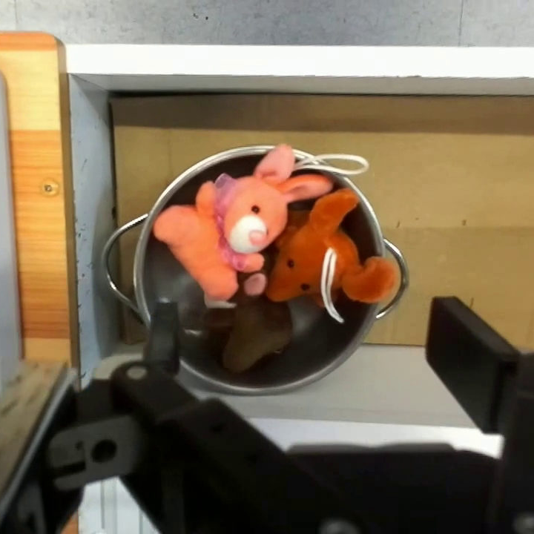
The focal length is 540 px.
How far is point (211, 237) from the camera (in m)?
0.257
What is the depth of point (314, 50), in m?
0.215
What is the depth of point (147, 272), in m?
0.262
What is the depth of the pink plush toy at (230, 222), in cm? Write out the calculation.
Actual size ≈ 7.2 cm
Edge pixels: (184, 266), (295, 161)
Size in pixels = √((295 − 184)² + (266 − 161)²) = 153 px
Depth = focal length × actual size / size in pixels = 540 × 7.2 / 153 = 25.4 cm
